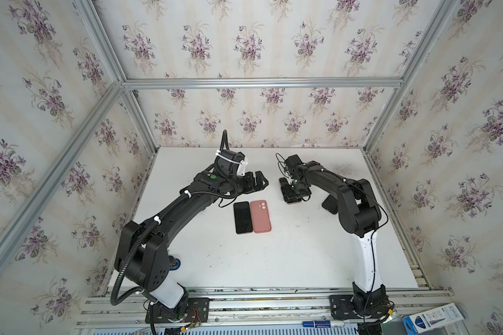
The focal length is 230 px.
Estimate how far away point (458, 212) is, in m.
0.762
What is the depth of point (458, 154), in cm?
76.7
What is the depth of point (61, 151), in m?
0.670
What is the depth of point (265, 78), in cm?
102.3
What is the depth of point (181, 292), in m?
0.633
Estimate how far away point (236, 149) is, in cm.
126.8
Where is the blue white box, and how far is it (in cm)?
(417, 322), 71.5 cm
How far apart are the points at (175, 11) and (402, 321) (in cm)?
131.7
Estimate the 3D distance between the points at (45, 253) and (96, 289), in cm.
26.9
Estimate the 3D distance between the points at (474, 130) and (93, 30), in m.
1.306
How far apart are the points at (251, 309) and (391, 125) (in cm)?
102.9
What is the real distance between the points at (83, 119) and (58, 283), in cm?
51.7
